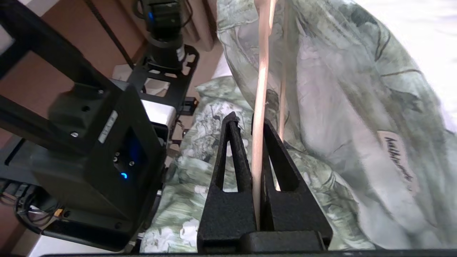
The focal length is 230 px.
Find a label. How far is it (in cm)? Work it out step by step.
Pixel: (102, 137)
Endpoints: (100, 141), (116, 111)
Size in pixels = sqrt((116 - 100)^2 + (141 - 111)^2) = 34 px
Real size: about 4.0 cm
Depth = focal length * real size / size in pixels = 230 * 4.0 / 34 = 27.1 cm
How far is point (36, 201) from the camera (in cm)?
42.0
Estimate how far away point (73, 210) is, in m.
0.41
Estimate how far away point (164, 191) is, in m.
0.43
